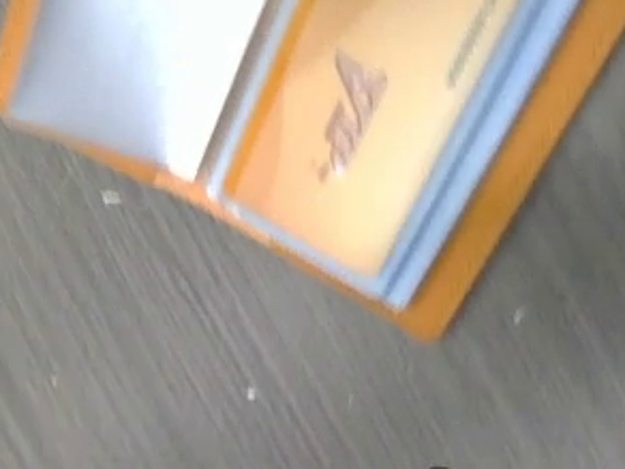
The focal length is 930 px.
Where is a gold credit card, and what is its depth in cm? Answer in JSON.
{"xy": [405, 11], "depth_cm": 23.4}
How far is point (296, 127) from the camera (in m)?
0.26
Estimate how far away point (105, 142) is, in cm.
28.5
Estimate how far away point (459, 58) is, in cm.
23.1
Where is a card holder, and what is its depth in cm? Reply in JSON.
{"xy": [311, 43], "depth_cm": 24.8}
